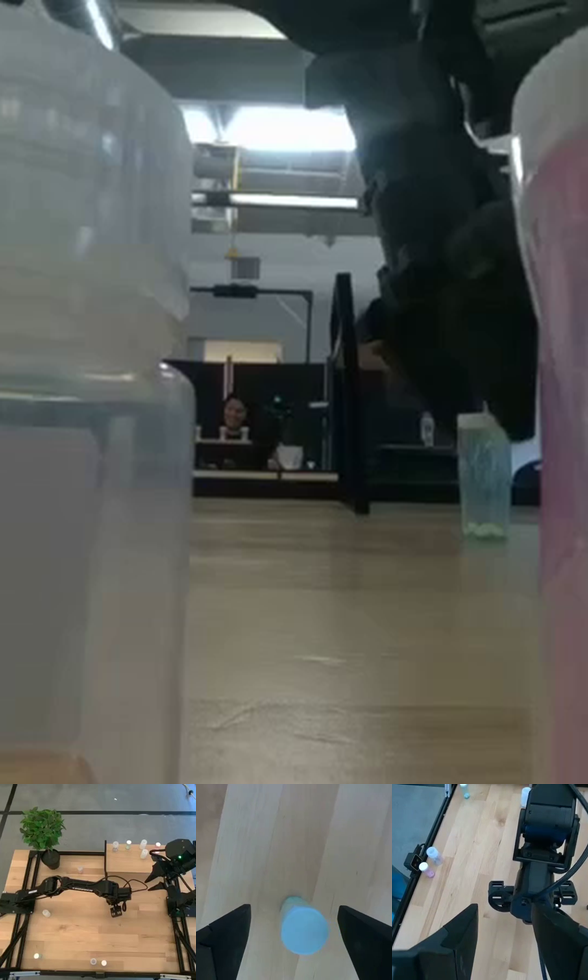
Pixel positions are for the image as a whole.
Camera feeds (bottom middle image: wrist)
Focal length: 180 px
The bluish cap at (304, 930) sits 0.7 inches from the gripper's fingertips.
